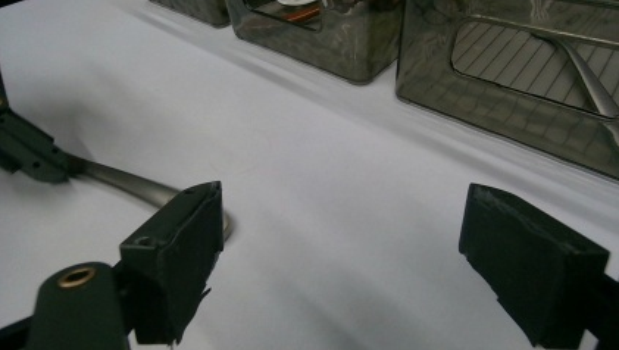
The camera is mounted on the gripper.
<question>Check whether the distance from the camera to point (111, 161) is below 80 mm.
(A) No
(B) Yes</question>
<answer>(A)</answer>
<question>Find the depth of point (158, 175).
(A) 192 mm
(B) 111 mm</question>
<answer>(A)</answer>
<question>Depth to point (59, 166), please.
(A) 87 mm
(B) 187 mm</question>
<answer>(B)</answer>
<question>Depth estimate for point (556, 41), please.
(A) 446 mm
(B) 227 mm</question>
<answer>(B)</answer>
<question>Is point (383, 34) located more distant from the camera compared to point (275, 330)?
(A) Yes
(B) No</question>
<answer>(A)</answer>
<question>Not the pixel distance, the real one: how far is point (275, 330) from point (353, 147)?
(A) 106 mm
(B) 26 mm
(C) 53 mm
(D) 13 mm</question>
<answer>(A)</answer>
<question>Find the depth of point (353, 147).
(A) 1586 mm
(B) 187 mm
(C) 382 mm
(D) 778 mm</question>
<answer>(B)</answer>
